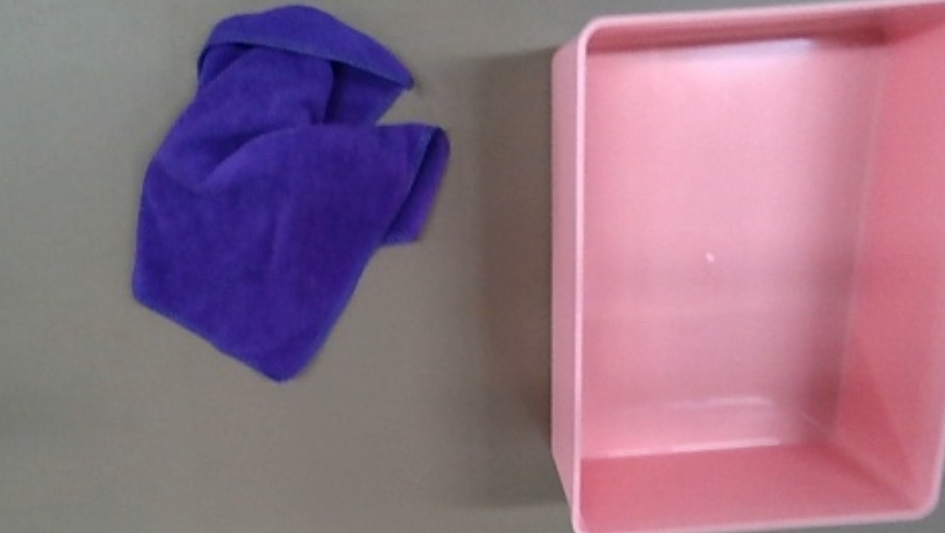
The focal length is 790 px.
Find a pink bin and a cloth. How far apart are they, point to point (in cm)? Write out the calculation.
Pink bin: at (775, 175), depth ≈ 54.0 cm
Cloth: at (277, 186), depth ≈ 51.3 cm
Offset across the image ≈ 34.1 cm
Depth offset = 54.0 - 51.3 = 2.7 cm
Total distance = sqrt(offset across the image^2 + depth offset^2) = sqrt(34.1^2 + 2.7^2) = 34.2 cm
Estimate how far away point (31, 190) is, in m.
0.540
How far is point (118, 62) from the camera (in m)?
0.515
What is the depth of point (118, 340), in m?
0.575
